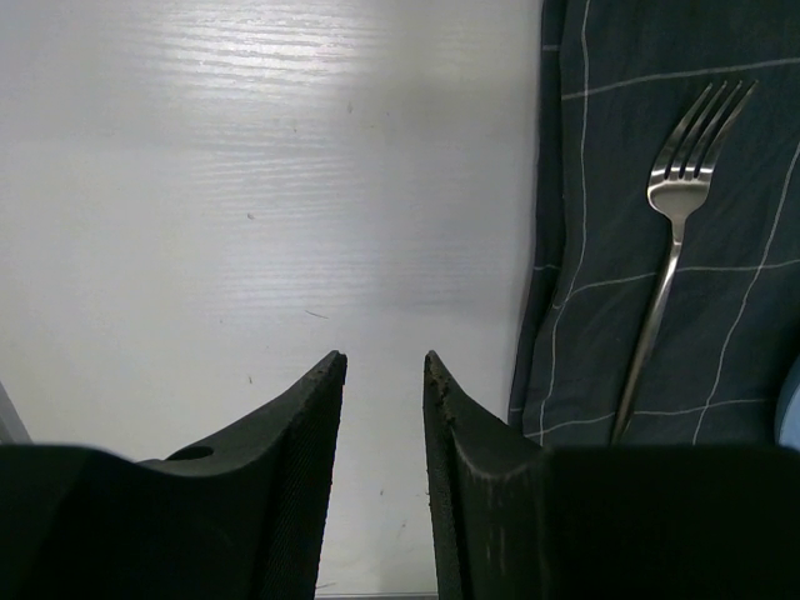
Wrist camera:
The side offset from the fingertips to the fork works out to 12.4 cm right.
To be level with the fork, the gripper must still advance 8.8 cm.
